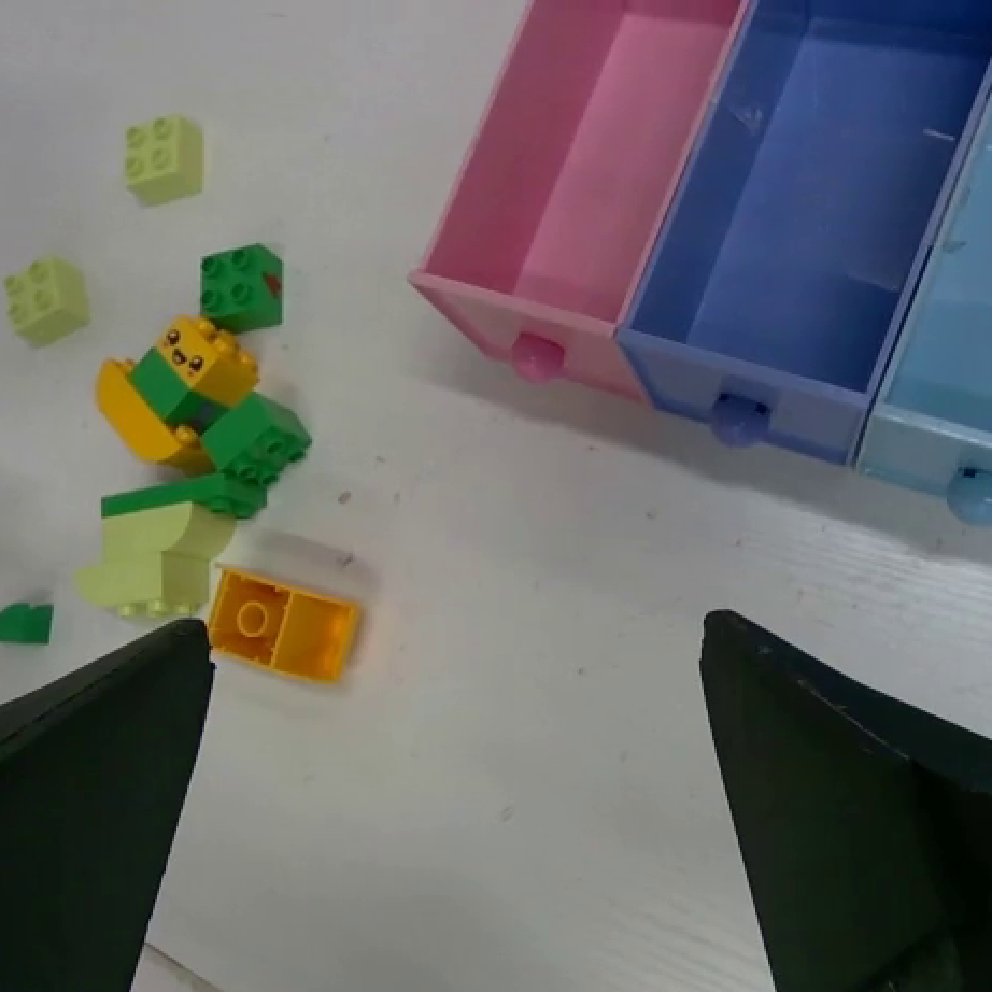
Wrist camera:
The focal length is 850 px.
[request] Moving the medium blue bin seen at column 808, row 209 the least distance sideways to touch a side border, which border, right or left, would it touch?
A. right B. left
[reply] A
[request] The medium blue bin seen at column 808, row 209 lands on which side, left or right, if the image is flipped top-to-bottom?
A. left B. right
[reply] B
